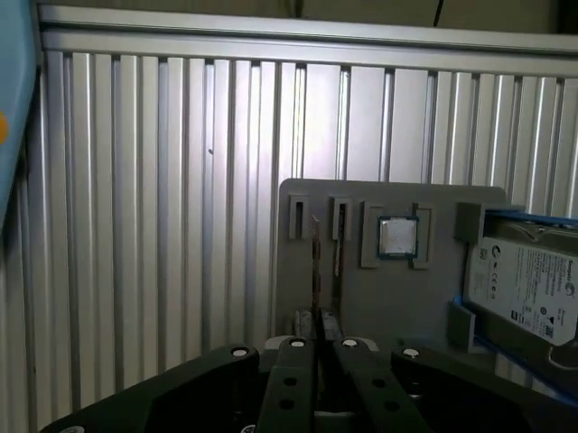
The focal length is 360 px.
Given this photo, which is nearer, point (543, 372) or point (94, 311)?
point (543, 372)

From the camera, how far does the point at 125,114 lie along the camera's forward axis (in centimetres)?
30.7

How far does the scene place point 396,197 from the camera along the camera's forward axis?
0.314m

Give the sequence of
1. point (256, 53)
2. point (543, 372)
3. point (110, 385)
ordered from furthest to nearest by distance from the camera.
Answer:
1. point (110, 385)
2. point (256, 53)
3. point (543, 372)

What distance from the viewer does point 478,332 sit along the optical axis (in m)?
0.297

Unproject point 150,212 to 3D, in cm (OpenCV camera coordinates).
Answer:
(-12.3, -0.7, 31.5)

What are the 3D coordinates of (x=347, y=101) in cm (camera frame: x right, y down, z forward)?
(5.1, -10.6, 31.5)

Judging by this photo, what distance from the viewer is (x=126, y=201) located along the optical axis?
1.030 ft

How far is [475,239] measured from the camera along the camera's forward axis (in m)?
0.287

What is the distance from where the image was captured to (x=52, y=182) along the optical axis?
0.309 metres

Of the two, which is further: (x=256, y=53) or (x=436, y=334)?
(x=436, y=334)

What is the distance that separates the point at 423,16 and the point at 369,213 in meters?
0.182

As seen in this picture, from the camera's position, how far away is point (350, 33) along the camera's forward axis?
30.5 cm

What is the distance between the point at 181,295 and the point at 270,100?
0.630 feet

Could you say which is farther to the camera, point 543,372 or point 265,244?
point 265,244

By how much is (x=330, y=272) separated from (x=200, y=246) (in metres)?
0.118

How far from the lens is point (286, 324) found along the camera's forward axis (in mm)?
322

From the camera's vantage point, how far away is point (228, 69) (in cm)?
30.7

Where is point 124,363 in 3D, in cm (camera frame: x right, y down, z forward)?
(-15.3, 13.2, 32.8)

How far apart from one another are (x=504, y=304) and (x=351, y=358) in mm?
218

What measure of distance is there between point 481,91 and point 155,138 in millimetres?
293

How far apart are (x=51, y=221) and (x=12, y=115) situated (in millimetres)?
91

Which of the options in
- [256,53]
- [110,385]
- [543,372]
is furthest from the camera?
[110,385]
